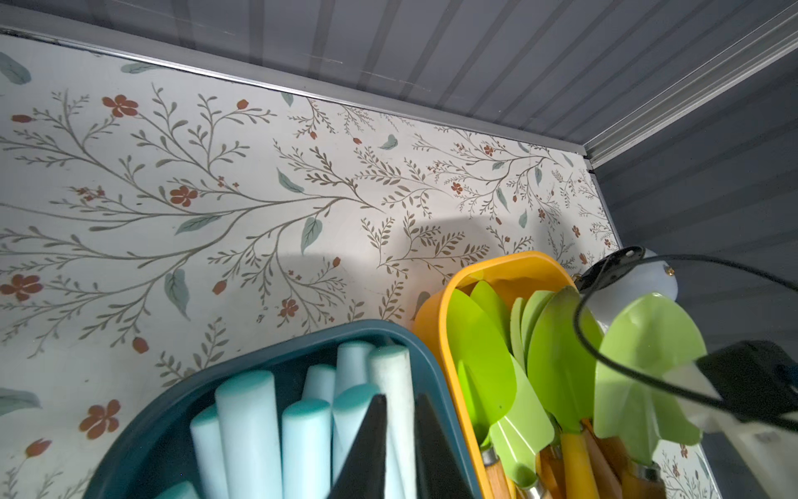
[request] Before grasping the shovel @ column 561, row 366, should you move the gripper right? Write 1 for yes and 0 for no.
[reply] 1
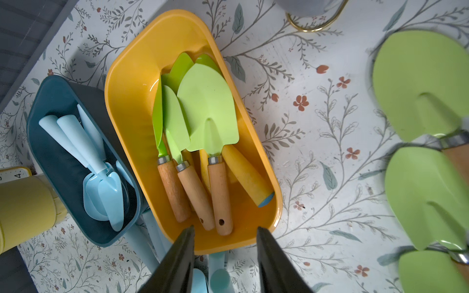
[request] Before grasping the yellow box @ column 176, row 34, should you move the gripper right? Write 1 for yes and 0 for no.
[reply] 0
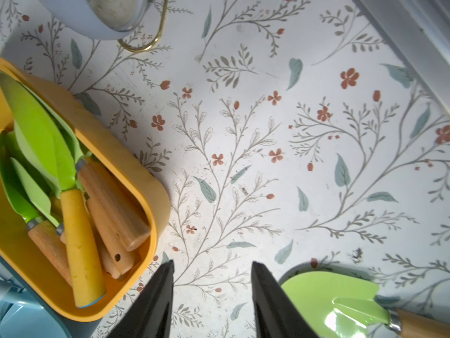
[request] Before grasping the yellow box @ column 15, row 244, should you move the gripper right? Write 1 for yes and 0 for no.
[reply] 0
